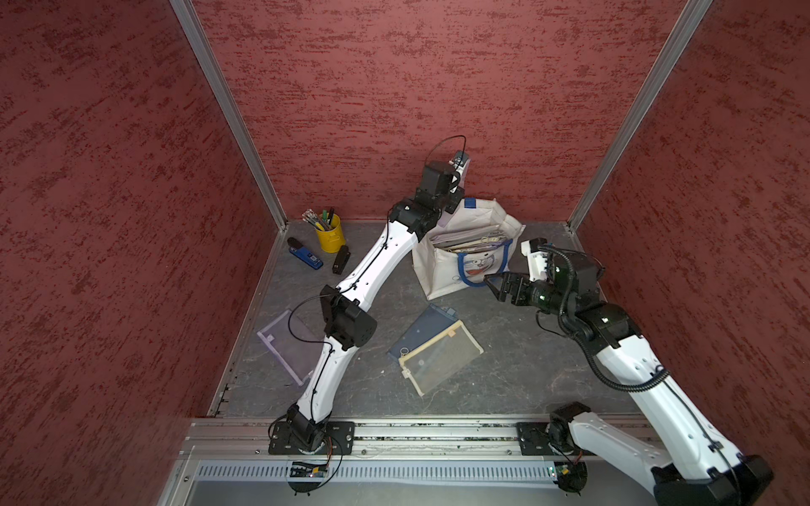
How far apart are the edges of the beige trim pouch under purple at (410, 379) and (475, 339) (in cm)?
22.2
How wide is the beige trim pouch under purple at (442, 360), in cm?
12.4
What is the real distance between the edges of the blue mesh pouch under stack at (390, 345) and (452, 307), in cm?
22.7
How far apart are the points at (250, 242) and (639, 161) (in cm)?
126.9
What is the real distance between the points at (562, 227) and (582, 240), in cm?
9.9
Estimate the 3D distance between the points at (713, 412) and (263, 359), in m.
1.13
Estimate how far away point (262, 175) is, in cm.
106.7
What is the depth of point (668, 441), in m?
0.43
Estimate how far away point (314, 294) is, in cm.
101.5
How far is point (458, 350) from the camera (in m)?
0.90
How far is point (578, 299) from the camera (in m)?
0.53
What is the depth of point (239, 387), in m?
0.83
